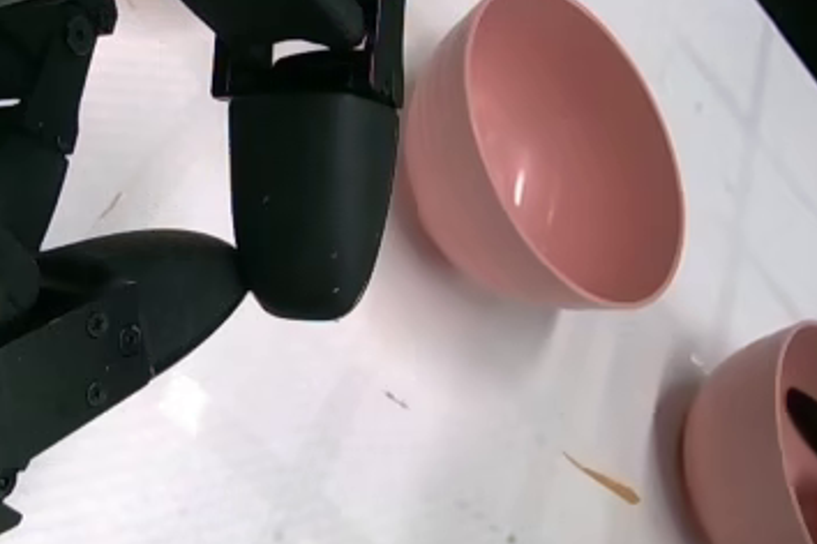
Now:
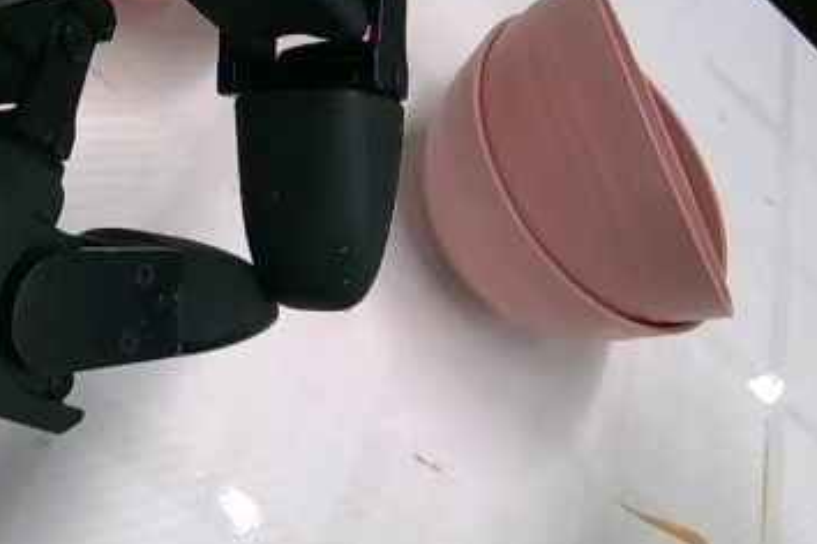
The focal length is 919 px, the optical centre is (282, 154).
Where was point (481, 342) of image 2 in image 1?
[456, 293]
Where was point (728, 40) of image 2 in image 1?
[711, 30]
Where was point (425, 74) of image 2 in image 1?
[420, 29]
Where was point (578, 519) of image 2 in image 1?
[526, 466]
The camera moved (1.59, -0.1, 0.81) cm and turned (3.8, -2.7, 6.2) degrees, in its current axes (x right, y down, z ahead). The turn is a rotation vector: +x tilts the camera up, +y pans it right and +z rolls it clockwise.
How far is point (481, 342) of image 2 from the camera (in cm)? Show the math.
Match in image 1: (456, 293)
Lens distortion: small
Without the rotation = (456, 293) rotated by (-3.8, 2.7, -6.2) degrees = (521, 335)
Parallax in x = 521 - 481 = 40 px
Pixels from centre = 521 - 282 = 239 px
Depth = (focal length · move right - pixels from centre · move ahead) / parallax = (919 · 1.59 - 239 · 0.81) / 40 = (1461.21 - 193.59) / 40 = 1267.62 / 40 = 31.7 cm
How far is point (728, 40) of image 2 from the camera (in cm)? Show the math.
Match in image 1: (711, 30)
Lens distortion: small
Without the rotation = (711, 30) rotated by (-3.8, 2.7, -6.2) degrees = (748, 41)
Parallax in x = 748 - 728 = 20 px
Pixels from centre = 748 - 282 = 466 px
Depth = (focal length · move right - pixels from centre · move ahead) / parallax = (919 · 1.59 - 466 · 0.81) / 20 = (1461.21 - 377.46) / 20 = 1083.75 / 20 = 54.2 cm
